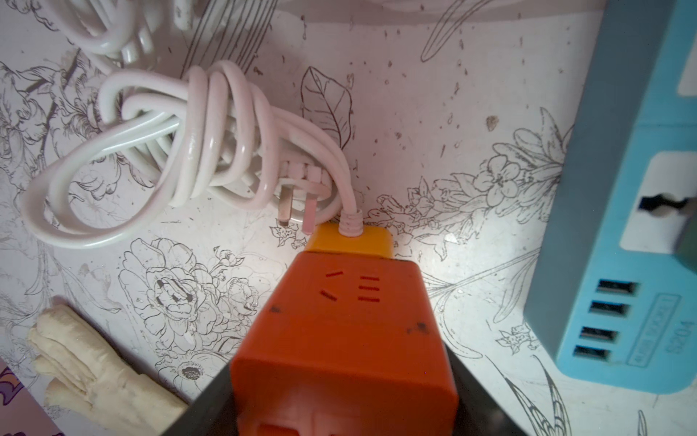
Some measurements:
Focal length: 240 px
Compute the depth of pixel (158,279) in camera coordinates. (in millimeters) It's about 209 mm away.
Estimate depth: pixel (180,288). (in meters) It's 0.205 m away.
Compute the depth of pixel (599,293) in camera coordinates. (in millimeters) Its depth is about 99 mm.
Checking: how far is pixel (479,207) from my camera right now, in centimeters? Close to 12.9 cm.
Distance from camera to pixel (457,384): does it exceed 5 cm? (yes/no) yes
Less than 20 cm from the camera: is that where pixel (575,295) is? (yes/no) yes
